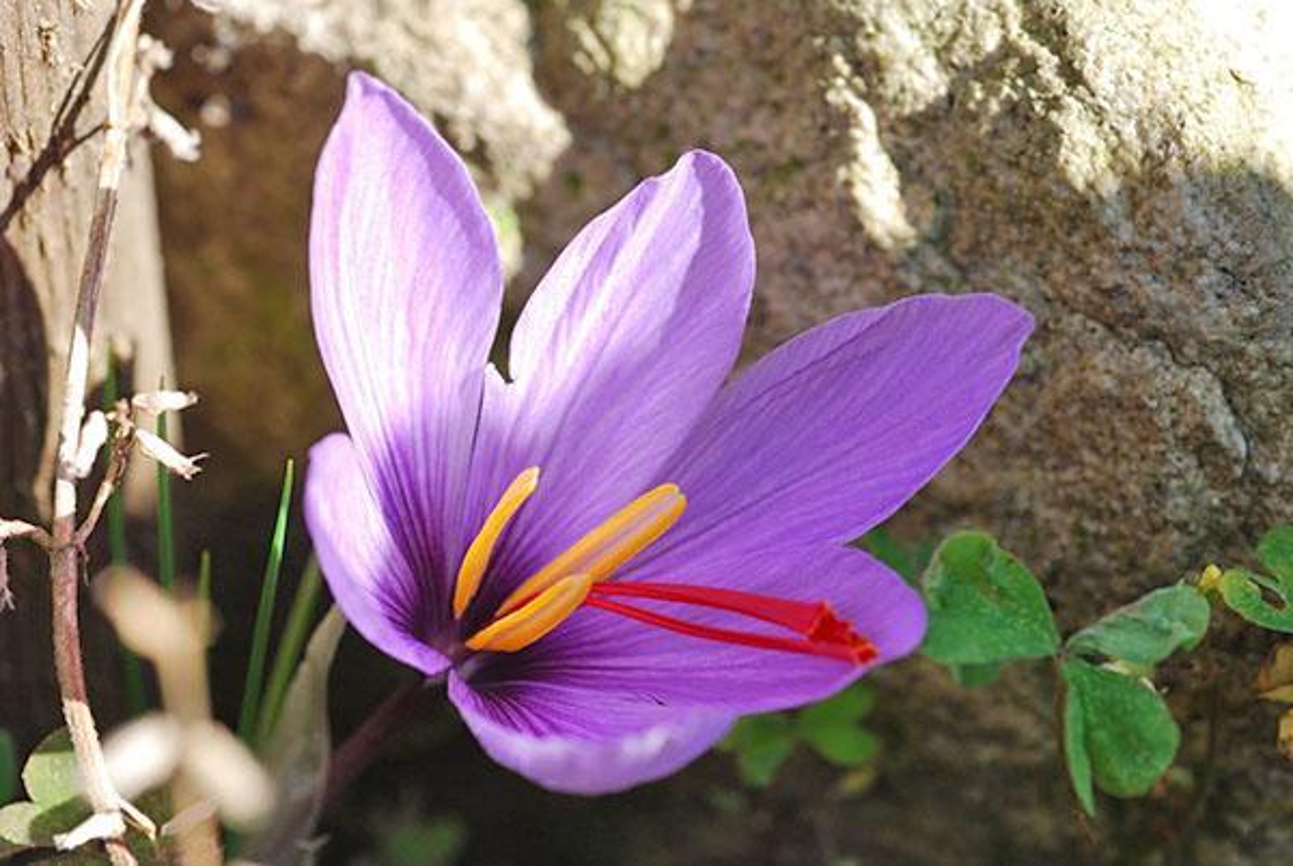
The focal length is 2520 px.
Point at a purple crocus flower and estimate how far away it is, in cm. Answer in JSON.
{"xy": [610, 462], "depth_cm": 20.5}
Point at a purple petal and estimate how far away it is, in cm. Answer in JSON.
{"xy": [406, 311], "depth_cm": 19.5}
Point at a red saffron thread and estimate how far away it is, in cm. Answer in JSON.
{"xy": [751, 606], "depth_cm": 19.0}
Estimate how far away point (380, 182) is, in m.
0.192
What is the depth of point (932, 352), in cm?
19.8
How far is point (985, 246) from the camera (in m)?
0.225
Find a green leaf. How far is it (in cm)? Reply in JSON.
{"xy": [263, 617], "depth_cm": 21.8}
